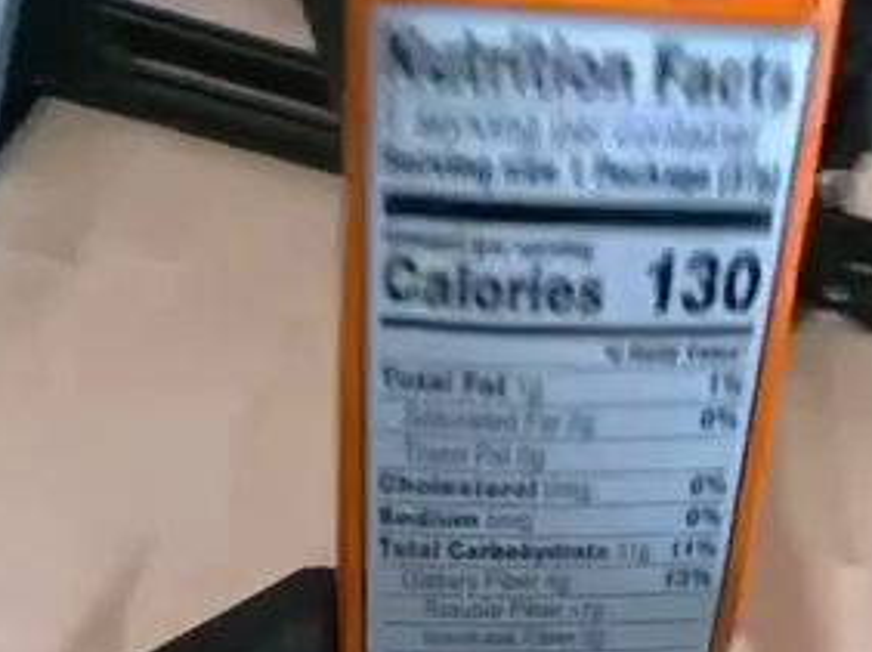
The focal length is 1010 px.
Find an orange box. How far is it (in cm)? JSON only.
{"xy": [592, 13], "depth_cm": 7.6}
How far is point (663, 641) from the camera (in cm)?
10.4
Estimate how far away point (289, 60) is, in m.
0.533
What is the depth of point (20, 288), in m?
0.412
